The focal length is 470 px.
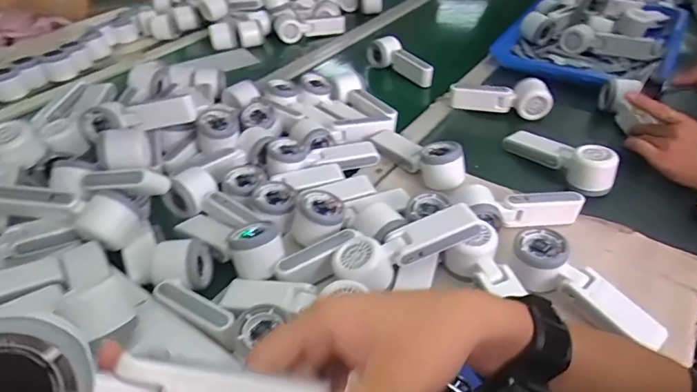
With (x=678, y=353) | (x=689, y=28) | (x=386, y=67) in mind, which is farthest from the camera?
(x=689, y=28)

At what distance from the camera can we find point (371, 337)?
0.806ft

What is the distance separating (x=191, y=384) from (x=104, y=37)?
1.065 m

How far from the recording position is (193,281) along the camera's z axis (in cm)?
51.9

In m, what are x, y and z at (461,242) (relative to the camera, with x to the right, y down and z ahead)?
(0.125, 0.051, 0.516)

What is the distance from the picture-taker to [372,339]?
24.6 cm

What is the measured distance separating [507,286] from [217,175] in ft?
1.321

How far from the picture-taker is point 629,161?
0.672 meters

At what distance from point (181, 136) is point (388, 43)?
0.469m

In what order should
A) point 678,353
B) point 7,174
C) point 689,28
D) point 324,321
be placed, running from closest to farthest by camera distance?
point 324,321 → point 678,353 → point 7,174 → point 689,28

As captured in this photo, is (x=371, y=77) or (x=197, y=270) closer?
(x=197, y=270)

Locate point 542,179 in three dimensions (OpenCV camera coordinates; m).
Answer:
(0.295, -0.025, 0.710)

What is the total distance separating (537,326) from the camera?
0.291 m

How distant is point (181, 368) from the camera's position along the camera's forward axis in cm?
21.0

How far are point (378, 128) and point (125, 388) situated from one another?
1.892ft

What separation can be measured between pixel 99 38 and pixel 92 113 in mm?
472

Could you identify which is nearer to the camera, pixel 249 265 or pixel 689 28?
pixel 249 265

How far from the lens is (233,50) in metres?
1.012

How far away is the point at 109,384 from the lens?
7.76 inches

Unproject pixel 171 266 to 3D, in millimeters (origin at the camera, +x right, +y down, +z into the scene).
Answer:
(-197, 78, 519)

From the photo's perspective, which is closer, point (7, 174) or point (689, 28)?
point (7, 174)

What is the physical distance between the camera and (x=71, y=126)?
0.677 meters

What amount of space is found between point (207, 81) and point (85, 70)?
0.341 m
